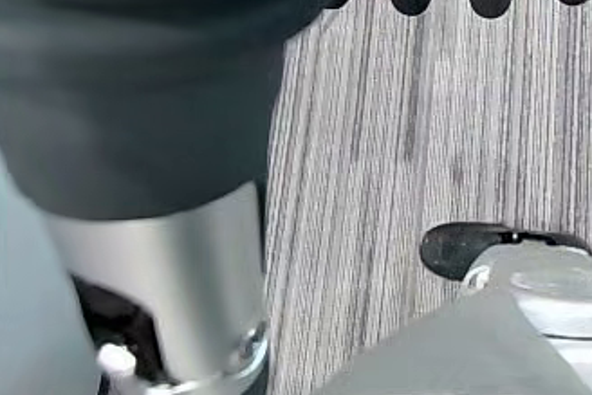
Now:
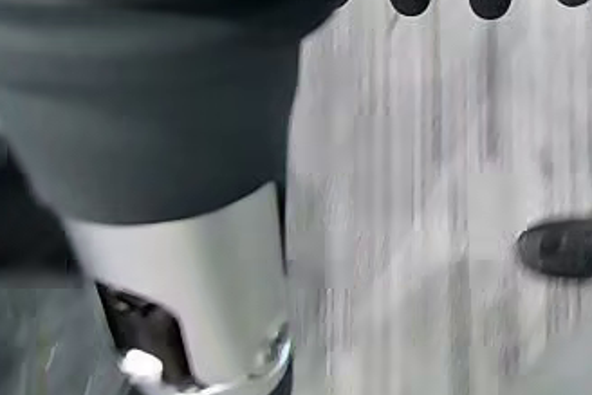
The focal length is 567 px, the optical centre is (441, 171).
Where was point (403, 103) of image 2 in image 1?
[328, 101]
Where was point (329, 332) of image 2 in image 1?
hidden
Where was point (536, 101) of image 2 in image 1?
[453, 113]
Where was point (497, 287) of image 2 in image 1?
[397, 283]
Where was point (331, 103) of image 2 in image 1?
hidden
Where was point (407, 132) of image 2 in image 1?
[328, 129]
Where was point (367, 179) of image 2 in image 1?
[283, 169]
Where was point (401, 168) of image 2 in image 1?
[319, 162]
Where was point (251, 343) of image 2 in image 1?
on the gripper
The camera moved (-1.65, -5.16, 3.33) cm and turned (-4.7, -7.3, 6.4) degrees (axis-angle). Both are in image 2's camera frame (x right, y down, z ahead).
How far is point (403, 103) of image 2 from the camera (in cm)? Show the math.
In image 1: (328, 101)
Lens distortion: small
Without the rotation = (328, 101) rotated by (4.7, 7.3, -6.4) degrees = (391, 64)
Disparity in y = 64 − 103 = -39 px
Pixels from centre = 64 − 171 = -107 px
Depth = (focal length × move down − pixels from centre × move ahead) / disparity = (567 × (-5.16) − (-107) × 3.33) / (-39) = (-2925.72 − (-356.31)) / (-39) = -2569.41 / (-39) = 65.9 cm
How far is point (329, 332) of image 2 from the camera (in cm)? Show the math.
In image 1: hidden, so can't triangulate
Estimated depth ≈ 65.3 cm
